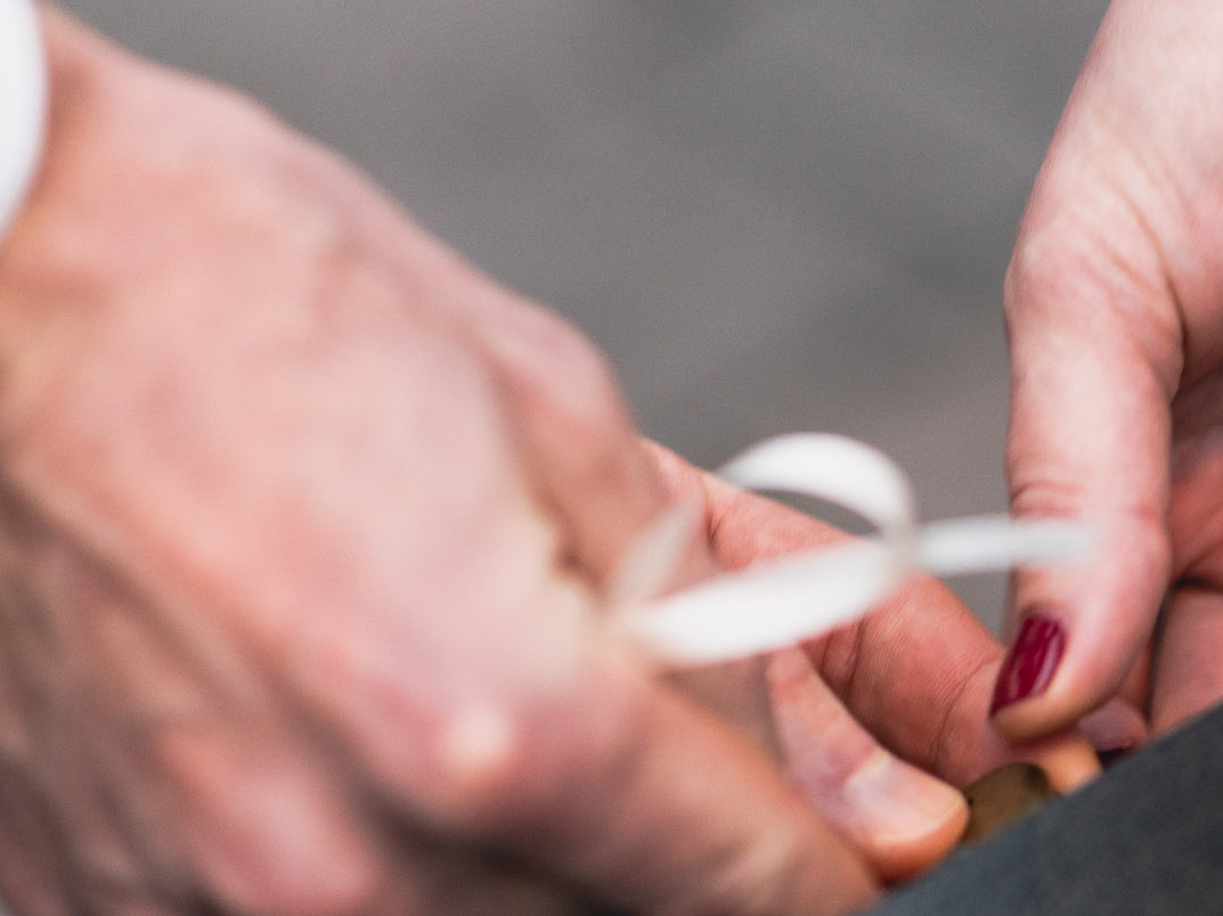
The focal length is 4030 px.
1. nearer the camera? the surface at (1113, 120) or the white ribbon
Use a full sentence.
Between the surface at (1113, 120) and the white ribbon, the one that comes first in depth is the white ribbon.
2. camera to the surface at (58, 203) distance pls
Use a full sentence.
The surface at (58, 203) is at a depth of 43.5 centimetres.
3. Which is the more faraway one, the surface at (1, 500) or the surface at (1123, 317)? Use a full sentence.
Comparing how far the surface at (1, 500) and the surface at (1123, 317) are from the camera, the farther is the surface at (1123, 317).
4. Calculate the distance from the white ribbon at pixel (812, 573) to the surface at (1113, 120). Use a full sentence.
The vector from the white ribbon at pixel (812, 573) to the surface at (1113, 120) has a length of 20.3 centimetres.
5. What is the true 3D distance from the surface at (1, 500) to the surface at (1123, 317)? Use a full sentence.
The estimated distance from the surface at (1123, 317) to the surface at (1, 500) is 21.3 centimetres.
